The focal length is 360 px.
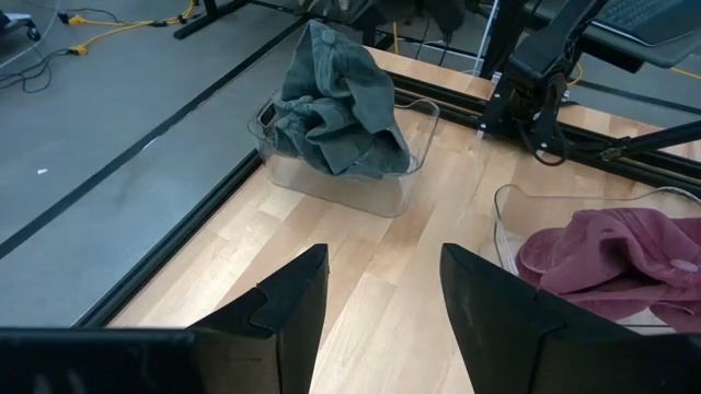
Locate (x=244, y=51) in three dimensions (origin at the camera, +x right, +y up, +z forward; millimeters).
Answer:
(-812, 1106, 2625)

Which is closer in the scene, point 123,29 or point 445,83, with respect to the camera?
point 445,83

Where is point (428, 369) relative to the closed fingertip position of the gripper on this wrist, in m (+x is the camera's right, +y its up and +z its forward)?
(0.076, -0.174, 0.294)

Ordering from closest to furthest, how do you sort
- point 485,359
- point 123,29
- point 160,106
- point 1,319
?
1. point 485,359
2. point 1,319
3. point 160,106
4. point 123,29

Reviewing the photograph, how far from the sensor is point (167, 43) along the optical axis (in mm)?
2681

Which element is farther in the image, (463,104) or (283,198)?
(463,104)

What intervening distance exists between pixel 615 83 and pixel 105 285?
3.054 m

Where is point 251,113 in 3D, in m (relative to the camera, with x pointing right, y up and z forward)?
(-0.620, 0.527, 2.139)

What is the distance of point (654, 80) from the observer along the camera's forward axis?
92.33 inches

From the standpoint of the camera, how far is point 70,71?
7.823 feet

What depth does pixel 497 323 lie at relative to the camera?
0.073 meters

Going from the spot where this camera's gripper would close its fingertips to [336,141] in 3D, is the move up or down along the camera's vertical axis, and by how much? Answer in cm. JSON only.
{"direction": "up", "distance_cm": 9.1}

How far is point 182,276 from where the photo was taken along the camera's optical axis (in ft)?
1.543

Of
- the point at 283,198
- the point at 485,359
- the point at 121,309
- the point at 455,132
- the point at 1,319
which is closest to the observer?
the point at 485,359

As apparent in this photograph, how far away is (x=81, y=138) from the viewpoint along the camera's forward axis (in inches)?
76.66

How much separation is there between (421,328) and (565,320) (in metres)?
0.398

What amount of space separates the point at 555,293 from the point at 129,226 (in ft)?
5.615

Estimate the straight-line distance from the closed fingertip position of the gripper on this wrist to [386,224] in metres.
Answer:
0.426

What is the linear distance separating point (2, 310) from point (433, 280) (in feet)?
5.430

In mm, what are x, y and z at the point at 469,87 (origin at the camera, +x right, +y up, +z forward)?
(245, 241, 748)

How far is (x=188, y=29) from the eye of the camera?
110.05 inches

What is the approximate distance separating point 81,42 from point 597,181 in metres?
3.414

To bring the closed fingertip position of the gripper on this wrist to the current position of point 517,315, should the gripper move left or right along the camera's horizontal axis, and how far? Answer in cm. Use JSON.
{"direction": "right", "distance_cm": 2.0}

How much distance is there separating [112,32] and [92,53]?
1.075ft

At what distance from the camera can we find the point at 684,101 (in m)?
2.186

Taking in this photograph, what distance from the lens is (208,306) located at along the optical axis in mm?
445
